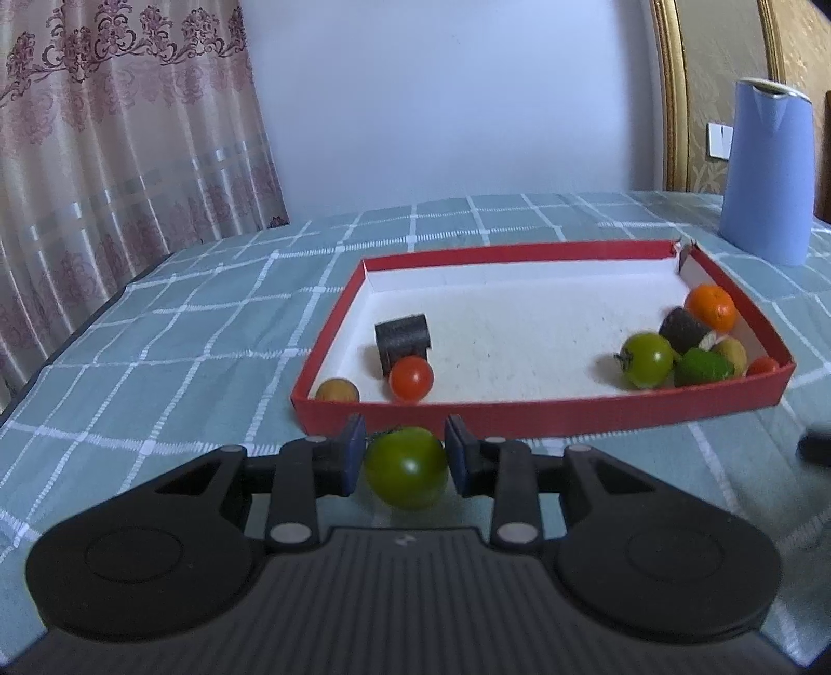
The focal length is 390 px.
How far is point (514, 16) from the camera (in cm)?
74.1
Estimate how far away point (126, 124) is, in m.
0.657
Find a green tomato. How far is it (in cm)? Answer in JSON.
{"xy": [405, 462], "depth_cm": 13.0}
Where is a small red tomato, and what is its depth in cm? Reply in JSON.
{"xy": [411, 376], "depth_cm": 22.2}
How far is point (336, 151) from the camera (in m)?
1.111
